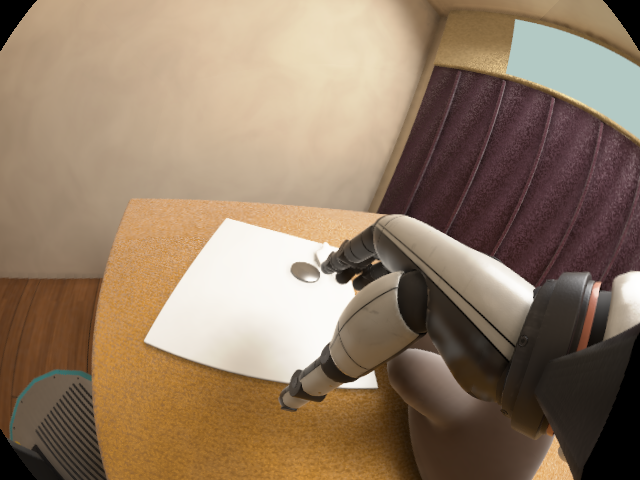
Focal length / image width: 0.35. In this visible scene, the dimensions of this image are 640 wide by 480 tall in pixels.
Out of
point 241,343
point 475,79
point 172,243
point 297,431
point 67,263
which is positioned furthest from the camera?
point 475,79

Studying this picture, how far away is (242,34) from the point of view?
28.22 inches

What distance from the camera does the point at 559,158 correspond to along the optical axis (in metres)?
0.664

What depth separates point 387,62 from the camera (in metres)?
1.191

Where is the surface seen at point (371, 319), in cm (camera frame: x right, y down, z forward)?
(2.4, 3.8, 10.0)

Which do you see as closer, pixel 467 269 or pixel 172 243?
pixel 467 269

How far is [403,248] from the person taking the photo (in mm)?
118

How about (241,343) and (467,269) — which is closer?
(467,269)

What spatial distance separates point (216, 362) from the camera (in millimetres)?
250

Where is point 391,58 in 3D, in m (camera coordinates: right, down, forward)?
(0.516, -1.309, 1.183)

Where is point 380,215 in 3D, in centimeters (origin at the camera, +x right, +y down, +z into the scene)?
(33.8, -13.7, 121.6)

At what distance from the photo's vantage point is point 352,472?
16.5 cm

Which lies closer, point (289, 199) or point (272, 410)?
point (272, 410)

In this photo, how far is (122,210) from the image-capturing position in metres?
0.860

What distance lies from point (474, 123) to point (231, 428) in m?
1.729

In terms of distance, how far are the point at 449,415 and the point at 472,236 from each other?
51.75 inches

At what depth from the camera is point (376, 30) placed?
99.7 cm

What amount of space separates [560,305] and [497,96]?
5.460ft

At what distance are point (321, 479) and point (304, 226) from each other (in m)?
0.678

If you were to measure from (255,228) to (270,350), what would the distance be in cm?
38.3

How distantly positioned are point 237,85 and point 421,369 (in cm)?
124.5

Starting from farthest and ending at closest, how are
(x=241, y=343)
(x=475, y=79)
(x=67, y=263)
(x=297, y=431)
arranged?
(x=475, y=79)
(x=67, y=263)
(x=241, y=343)
(x=297, y=431)

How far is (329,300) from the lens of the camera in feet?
1.477
